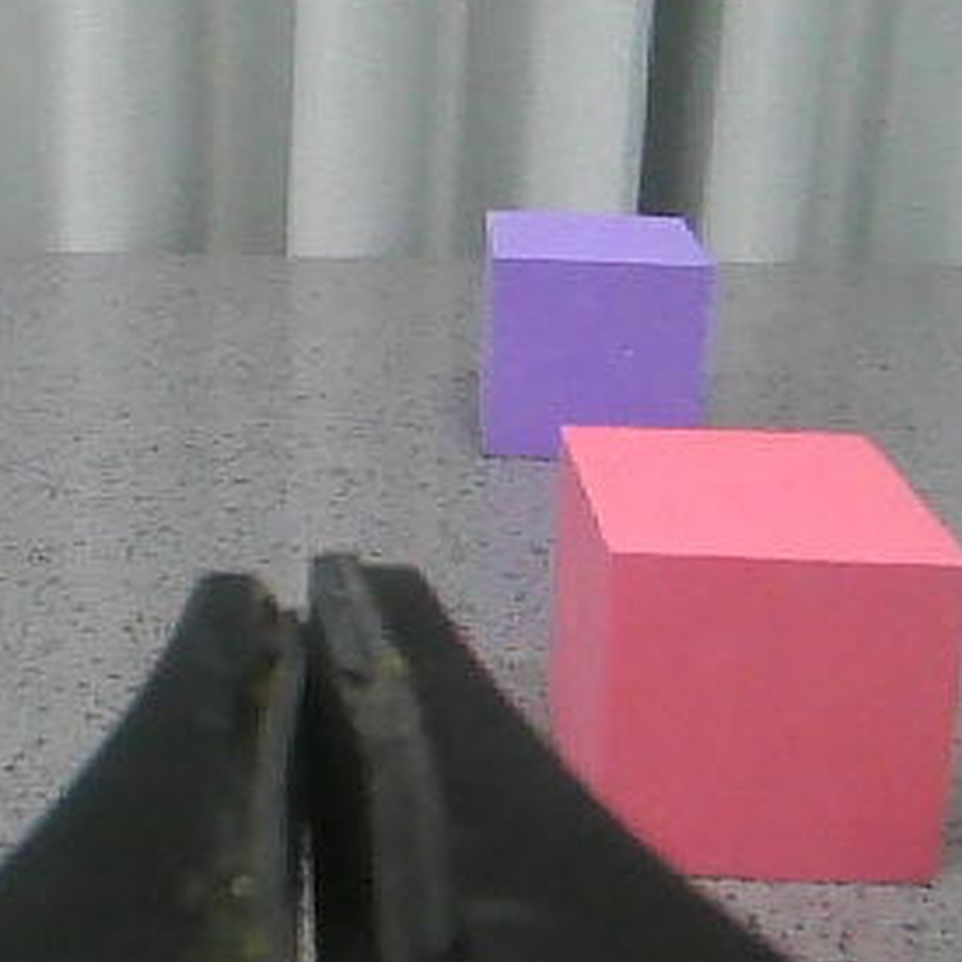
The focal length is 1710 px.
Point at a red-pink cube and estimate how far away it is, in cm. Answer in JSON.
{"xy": [760, 589], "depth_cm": 28.5}
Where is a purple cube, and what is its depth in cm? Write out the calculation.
Pixel: (596, 299)
Endpoints: (486, 332), (706, 341)
Size in the image = √((706 − 486)² + (341 − 332)²) = 220 px
Real size ≈ 6.1 cm
Depth = focal length × real size / size in the image = 1710 × 6.1 / 220 = 47.4 cm
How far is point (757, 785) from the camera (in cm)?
29.6
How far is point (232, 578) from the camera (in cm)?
11.1
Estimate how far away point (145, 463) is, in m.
0.483
